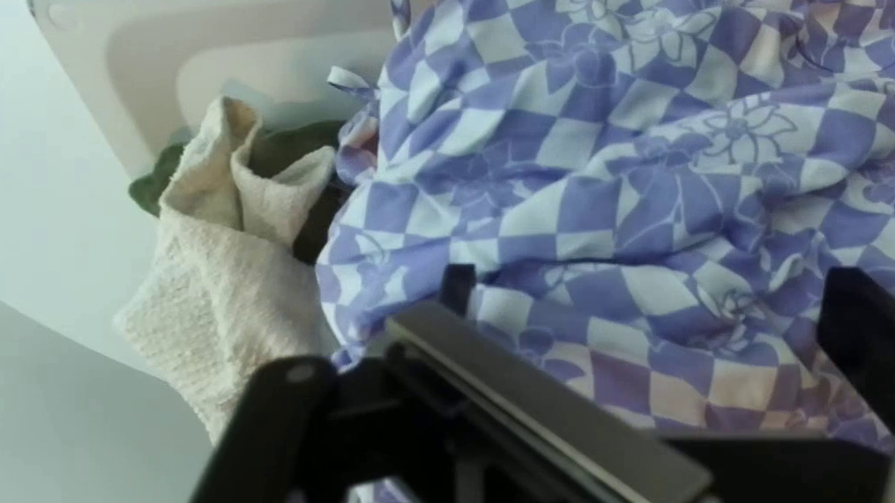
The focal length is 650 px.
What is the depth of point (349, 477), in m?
0.108
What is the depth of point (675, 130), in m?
0.173
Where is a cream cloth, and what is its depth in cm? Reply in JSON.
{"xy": [218, 282], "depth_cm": 24.5}
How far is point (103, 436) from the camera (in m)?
0.961
